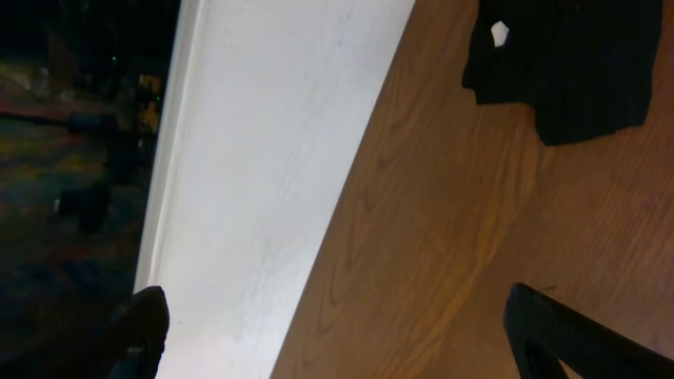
3D dist the spot at (503, 123) to the spot at (118, 45): 89.8 inches
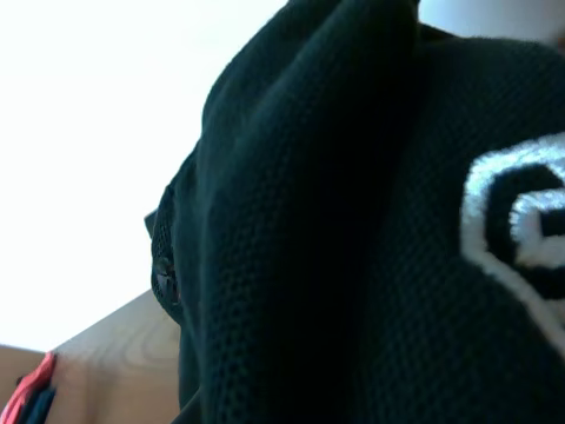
3D dist the spot at (98, 179) to the spot at (191, 100): 6.7 inches
